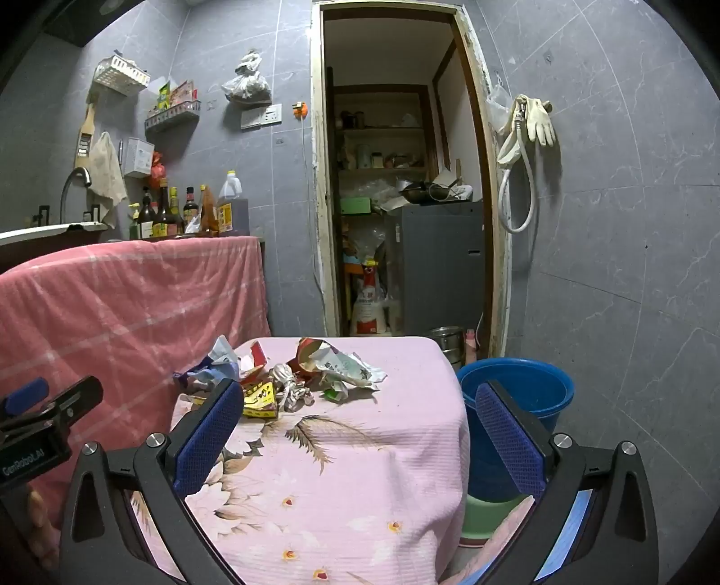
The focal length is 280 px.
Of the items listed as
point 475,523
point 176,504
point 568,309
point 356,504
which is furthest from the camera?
point 568,309

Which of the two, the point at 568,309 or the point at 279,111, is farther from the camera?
the point at 279,111

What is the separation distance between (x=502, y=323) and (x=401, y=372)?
2.684ft

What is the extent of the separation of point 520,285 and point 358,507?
108.6 centimetres

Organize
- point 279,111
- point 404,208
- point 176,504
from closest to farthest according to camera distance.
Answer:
1. point 176,504
2. point 279,111
3. point 404,208

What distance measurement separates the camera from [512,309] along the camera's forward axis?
3.420 feet

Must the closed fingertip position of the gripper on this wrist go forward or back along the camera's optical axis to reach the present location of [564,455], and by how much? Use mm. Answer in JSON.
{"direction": "back", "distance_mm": 75}

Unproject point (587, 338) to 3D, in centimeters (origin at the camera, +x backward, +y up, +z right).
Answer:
(-63.9, -12.2, 72.2)

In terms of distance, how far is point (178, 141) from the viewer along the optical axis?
873 millimetres

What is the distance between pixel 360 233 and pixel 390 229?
1.932 feet

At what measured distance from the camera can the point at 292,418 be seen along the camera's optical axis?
32.9 centimetres

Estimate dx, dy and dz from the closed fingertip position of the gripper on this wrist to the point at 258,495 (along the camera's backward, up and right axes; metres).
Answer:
(-0.084, -0.160, -0.100)

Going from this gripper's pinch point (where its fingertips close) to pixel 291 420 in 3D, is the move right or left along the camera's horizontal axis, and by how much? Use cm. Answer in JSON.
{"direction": "left", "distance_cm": 8.6}

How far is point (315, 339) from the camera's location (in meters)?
0.404

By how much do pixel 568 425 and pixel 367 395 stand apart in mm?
839

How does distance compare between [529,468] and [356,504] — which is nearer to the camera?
[529,468]

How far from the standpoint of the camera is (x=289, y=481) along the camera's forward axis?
238mm

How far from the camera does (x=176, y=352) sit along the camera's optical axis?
42.1cm

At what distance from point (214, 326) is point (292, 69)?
1.036m

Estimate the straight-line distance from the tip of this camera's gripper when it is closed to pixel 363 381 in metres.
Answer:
0.263

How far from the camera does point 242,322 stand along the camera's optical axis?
72.5 cm

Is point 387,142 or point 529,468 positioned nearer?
point 529,468

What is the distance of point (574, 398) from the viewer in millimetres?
675

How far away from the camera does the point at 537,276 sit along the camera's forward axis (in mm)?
927

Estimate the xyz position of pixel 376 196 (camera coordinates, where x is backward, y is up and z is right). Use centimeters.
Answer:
(-205.9, 80.9, 15.2)

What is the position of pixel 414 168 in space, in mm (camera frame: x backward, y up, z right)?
(-2097, 1102, 479)

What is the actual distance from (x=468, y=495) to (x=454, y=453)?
34.7 centimetres
